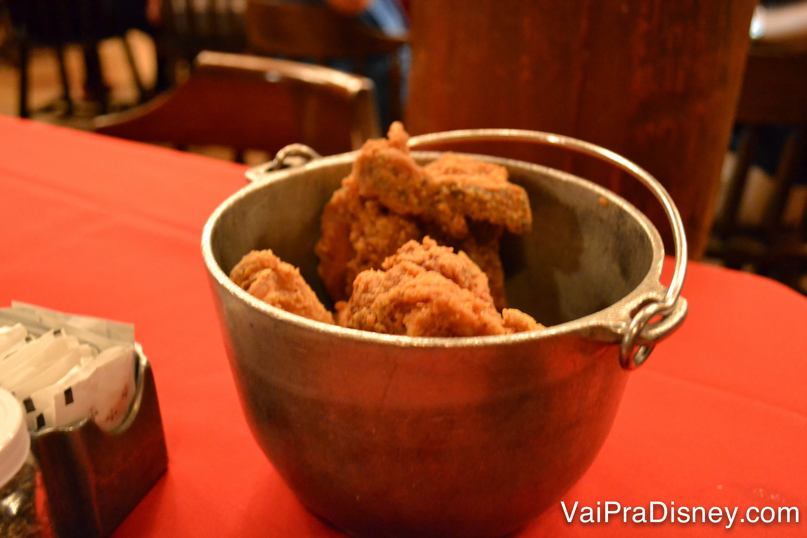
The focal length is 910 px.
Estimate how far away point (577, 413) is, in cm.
33.2
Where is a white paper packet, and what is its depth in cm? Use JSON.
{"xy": [78, 322], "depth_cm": 39.7}
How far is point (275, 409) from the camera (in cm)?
33.9
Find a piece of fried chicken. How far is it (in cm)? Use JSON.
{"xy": [392, 228], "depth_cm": 42.9}
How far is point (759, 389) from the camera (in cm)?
45.7
